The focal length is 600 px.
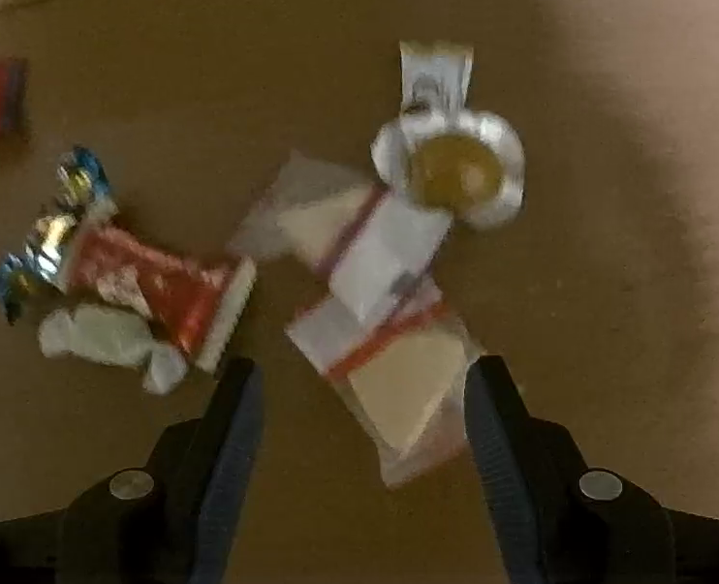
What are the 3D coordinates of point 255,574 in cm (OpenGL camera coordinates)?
(-2.9, -8.2, -15.8)

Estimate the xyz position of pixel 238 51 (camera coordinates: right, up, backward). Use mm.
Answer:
(-47, 92, -217)

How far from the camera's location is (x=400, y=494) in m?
0.160

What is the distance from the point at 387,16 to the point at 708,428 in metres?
0.183

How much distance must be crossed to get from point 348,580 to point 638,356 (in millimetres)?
103

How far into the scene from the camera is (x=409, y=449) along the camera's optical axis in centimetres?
15.5

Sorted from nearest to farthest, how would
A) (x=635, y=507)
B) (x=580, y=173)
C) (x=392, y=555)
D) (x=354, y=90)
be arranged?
(x=635, y=507) < (x=392, y=555) < (x=580, y=173) < (x=354, y=90)

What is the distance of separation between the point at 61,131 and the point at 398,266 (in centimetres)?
15.2

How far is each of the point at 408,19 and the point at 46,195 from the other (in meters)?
0.156

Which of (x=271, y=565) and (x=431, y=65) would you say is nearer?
(x=271, y=565)

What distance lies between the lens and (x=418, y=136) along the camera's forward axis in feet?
0.577

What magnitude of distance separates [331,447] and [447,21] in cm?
15.6

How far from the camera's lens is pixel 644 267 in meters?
0.170

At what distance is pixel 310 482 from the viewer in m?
0.164

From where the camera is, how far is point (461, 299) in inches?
6.89

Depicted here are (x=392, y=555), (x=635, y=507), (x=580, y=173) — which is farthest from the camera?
(x=580, y=173)

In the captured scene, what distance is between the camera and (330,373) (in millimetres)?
165

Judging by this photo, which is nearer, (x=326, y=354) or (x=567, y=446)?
(x=567, y=446)

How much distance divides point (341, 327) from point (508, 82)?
0.103 meters

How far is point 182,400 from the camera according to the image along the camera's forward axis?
17.6cm

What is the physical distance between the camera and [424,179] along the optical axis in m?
0.174

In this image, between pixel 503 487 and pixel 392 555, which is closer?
pixel 503 487

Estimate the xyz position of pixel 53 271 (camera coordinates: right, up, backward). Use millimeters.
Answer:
(-102, 4, -183)
